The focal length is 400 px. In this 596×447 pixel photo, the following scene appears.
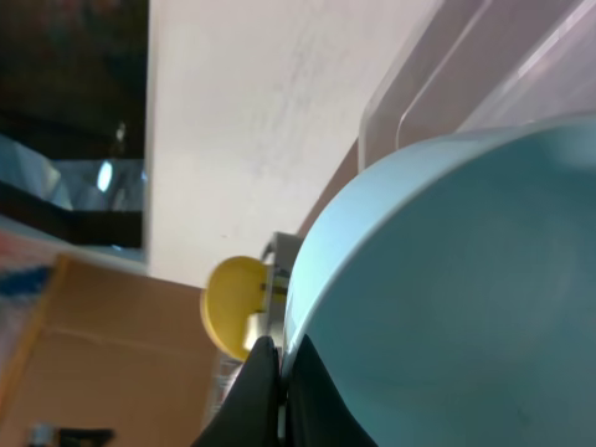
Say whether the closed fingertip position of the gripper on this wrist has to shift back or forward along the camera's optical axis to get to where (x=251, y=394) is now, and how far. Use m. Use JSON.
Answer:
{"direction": "back", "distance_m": 0.030}

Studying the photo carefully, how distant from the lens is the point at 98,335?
111.9 centimetres

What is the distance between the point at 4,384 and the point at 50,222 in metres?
0.475

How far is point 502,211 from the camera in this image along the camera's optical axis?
13.6cm

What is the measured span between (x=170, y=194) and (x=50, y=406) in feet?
2.111

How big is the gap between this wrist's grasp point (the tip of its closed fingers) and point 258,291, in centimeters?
62.7

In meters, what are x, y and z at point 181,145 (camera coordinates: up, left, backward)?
(0.150, 0.225, -0.767)

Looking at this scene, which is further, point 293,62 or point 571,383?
point 293,62

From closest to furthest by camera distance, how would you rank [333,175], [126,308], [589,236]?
[589,236]
[333,175]
[126,308]

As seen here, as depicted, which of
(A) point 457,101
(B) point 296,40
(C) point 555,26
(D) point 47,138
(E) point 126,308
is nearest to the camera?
(C) point 555,26

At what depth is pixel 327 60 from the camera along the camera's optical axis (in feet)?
1.926

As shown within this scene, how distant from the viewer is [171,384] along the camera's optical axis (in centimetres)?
111.6

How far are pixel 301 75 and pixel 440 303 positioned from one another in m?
0.530

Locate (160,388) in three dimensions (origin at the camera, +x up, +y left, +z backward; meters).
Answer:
(-0.460, 0.384, -1.104)

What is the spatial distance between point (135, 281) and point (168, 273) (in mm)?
105

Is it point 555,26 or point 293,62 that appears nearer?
point 555,26

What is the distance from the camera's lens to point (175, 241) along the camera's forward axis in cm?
106.9

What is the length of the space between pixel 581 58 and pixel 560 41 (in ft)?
0.089

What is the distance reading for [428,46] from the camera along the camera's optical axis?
0.975 ft

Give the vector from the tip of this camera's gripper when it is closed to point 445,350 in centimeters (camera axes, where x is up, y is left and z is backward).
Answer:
(-1.4, -6.1, -6.1)

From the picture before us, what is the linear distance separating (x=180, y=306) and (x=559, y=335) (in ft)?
3.958

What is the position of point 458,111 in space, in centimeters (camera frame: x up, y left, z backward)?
(9.4, -13.3, -34.2)

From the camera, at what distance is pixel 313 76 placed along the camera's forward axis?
61.3 centimetres

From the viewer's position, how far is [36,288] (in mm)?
1164

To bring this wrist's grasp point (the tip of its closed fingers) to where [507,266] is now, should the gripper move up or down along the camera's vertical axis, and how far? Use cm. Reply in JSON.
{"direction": "up", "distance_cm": 1.9}

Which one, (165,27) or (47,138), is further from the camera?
(47,138)

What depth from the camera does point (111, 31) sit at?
788 mm
